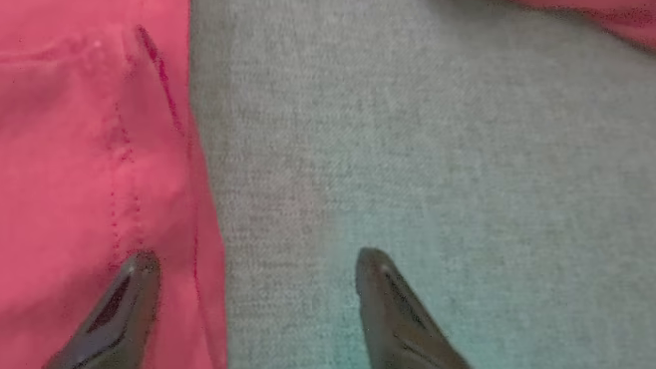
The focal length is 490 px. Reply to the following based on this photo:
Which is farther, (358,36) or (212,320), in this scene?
(358,36)

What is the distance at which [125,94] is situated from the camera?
10.2 cm

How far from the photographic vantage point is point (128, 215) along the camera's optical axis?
3.84 inches

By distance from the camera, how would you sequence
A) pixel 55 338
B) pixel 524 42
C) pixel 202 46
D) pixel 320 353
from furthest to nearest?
1. pixel 524 42
2. pixel 202 46
3. pixel 320 353
4. pixel 55 338

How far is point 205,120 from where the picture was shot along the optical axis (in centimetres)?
12.4

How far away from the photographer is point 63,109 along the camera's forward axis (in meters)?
0.102

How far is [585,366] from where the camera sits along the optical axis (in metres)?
0.131

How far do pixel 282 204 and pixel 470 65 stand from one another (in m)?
0.077

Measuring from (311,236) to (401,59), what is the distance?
6.3 cm

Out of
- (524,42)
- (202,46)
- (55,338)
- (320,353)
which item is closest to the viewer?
(55,338)

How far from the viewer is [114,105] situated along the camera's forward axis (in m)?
0.103

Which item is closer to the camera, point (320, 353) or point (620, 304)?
point (320, 353)

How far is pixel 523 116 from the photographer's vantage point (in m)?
0.157

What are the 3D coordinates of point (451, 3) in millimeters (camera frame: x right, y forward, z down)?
(38, 168, -57)

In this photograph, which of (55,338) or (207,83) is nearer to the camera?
(55,338)

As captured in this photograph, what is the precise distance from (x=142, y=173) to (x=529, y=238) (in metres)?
0.102

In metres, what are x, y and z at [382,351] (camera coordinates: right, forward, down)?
(0.009, 0.084, 0.029)

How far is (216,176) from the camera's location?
119 millimetres

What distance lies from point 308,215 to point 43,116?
2.58 inches

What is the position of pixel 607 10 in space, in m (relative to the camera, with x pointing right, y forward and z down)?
(0.089, 0.177, -0.056)

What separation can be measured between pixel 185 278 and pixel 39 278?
0.096 ft

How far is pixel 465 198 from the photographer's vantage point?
13.8 cm

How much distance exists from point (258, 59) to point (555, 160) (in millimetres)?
90
